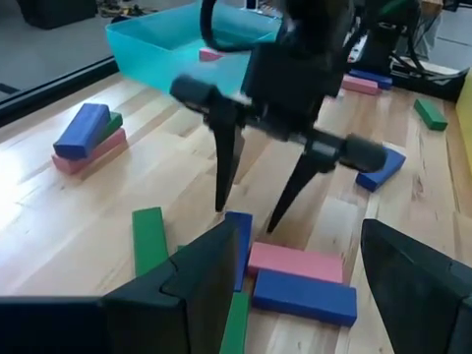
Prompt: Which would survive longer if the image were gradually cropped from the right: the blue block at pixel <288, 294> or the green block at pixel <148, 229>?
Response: The green block.

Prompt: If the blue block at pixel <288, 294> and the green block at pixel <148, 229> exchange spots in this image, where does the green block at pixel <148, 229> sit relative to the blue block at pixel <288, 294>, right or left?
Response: Right.

